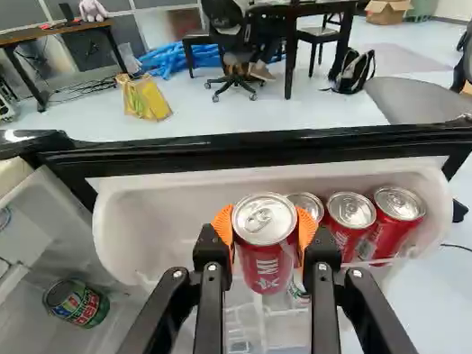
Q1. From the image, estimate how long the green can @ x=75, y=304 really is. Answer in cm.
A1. Roughly 12.0 cm.

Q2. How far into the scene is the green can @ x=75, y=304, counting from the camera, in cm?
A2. Somewhere near 37.6 cm.

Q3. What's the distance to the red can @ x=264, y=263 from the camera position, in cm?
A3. It's 18.1 cm away.

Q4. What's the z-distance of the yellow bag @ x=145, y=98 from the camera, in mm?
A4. Roughly 1789 mm from the viewpoint.

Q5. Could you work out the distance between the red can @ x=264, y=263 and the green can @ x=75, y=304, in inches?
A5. 16.6 in or so.

